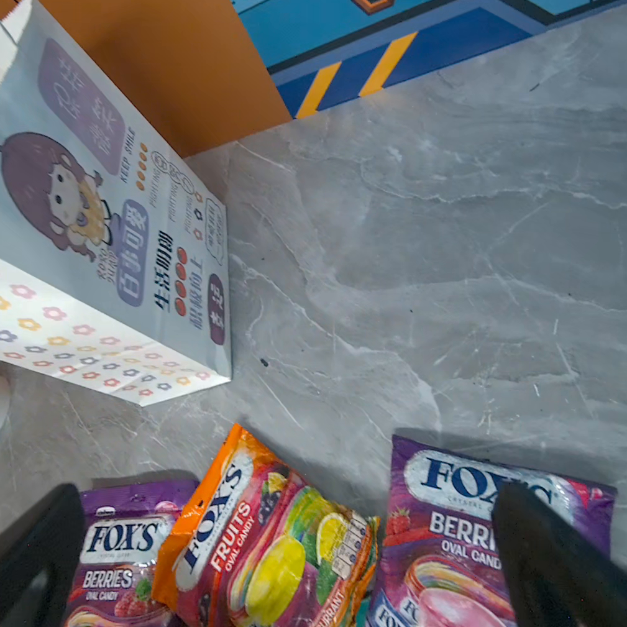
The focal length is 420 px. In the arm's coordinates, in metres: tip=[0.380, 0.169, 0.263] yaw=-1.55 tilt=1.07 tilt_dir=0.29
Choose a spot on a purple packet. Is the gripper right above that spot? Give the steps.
Purple packet: at (439, 604)
Where the gripper would land: (433, 522)
Gap right in the image ≈ -0.003 m
Gap up in the image ≈ -0.039 m
Image right, in the arm's axes = (cos(yaw), sin(yaw)) = (cos(-1.55), sin(-1.55)) = (0.021, -1.000)
Image up, in the arm's axes = (-sin(yaw), cos(yaw)) = (1.000, 0.021)
Move = gap right × image right + gap up × image up = -0.003 × (0.021, -1.000) + (-0.039) × (1.000, 0.021) = (-0.039, 0.002) m
Goal = tip + move = (0.380, 0.169) + (-0.039, 0.002) = (0.341, 0.171) m
Length of the move = √((-0.039)² + 0.002²) = 0.039 m
Lined up (within 0.02 m)? 0.039 ≥ 0.02, so no
